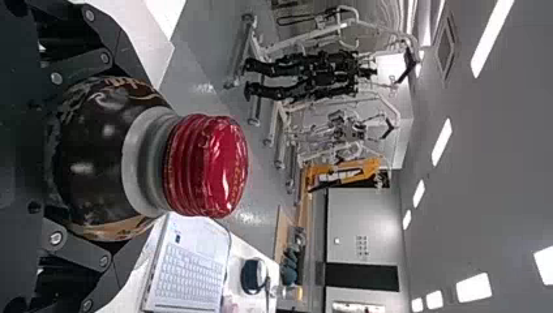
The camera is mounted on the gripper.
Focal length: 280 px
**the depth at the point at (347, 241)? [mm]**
8418 millimeters

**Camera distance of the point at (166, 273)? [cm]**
65.2 centimeters

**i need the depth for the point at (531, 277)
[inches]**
104.5 inches

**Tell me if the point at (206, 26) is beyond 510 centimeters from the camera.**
no

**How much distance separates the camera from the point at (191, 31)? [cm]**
216.8 centimeters

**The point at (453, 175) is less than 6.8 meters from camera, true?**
yes

